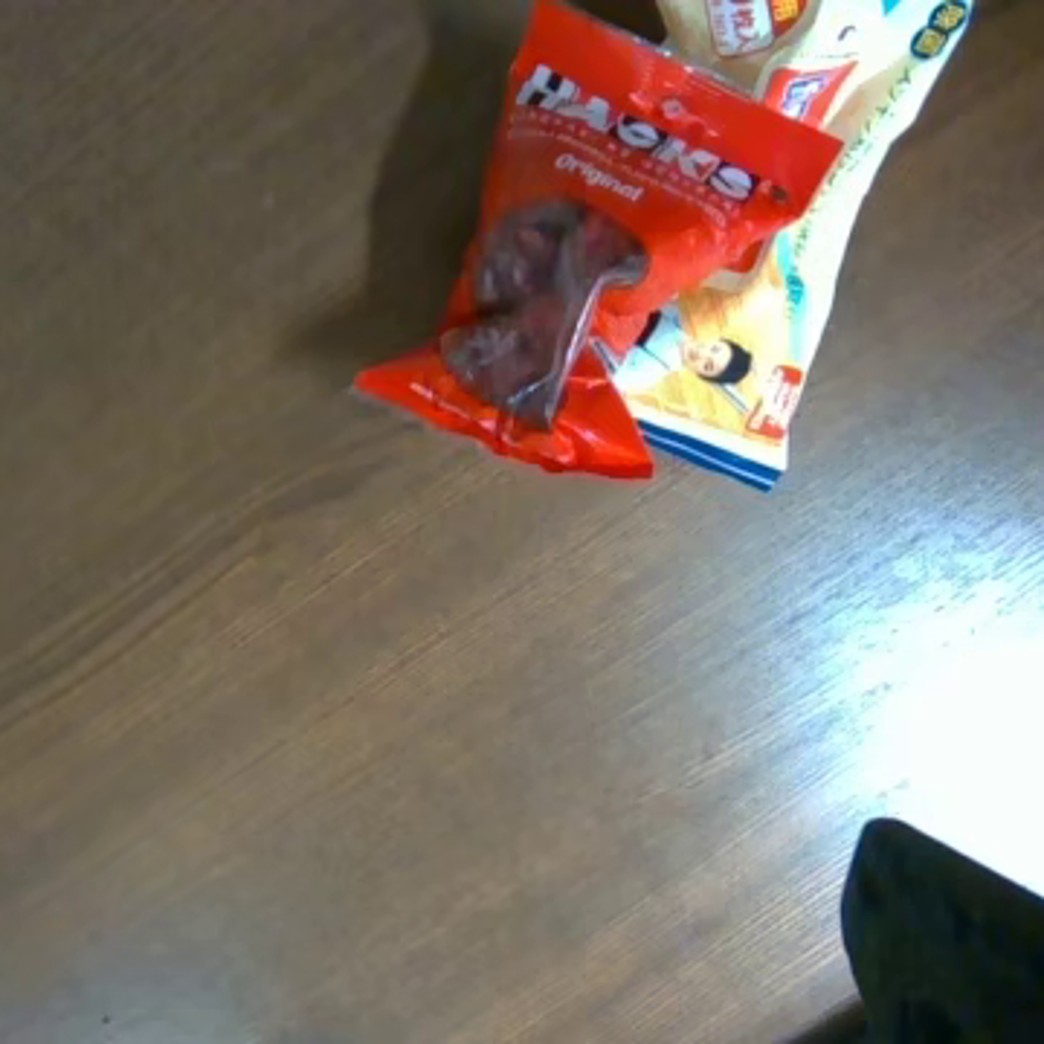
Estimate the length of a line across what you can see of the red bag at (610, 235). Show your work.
Physical size: about 14.4 cm
Edges: (506, 453), (689, 72)
Size in the image = sqrt((689 - 506)^2 + (453 - 72)^2) = 423 px
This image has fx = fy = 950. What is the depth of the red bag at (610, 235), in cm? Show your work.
Distance = focal length * physical size / size in the image = 950 * 14.4 / 423 = 32.3 cm
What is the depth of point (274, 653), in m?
0.405
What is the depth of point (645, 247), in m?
0.292
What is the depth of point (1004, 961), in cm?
7.1
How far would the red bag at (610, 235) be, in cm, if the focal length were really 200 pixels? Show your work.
Distance = focal length * physical size / size in the image = 200 * 14.4 / 423 = 6.8 cm
